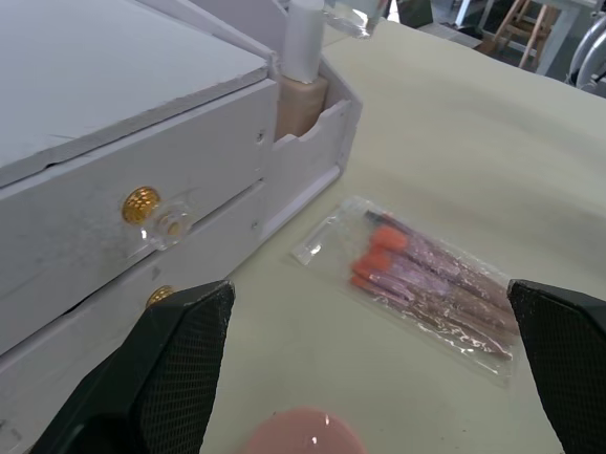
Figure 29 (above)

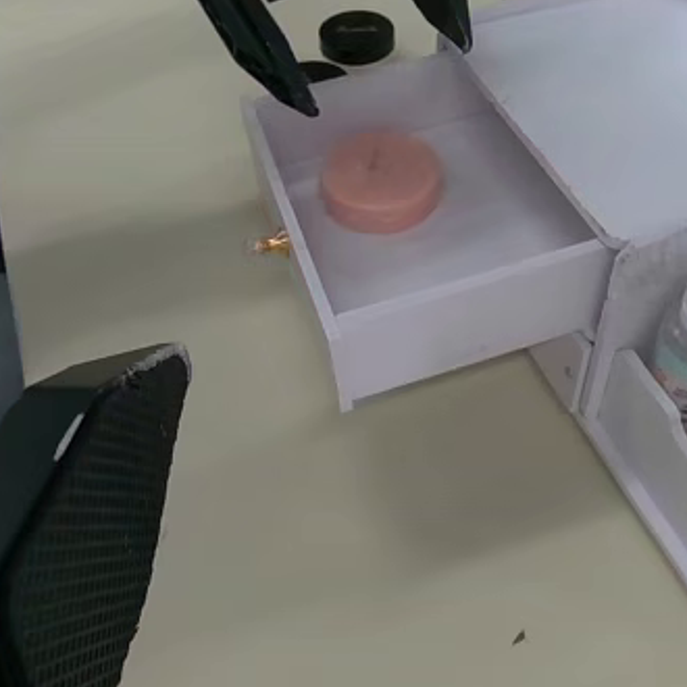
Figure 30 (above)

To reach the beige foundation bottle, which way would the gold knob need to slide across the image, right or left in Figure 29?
right

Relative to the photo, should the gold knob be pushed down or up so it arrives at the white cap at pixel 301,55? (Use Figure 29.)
up

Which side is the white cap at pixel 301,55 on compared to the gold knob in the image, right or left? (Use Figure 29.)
right

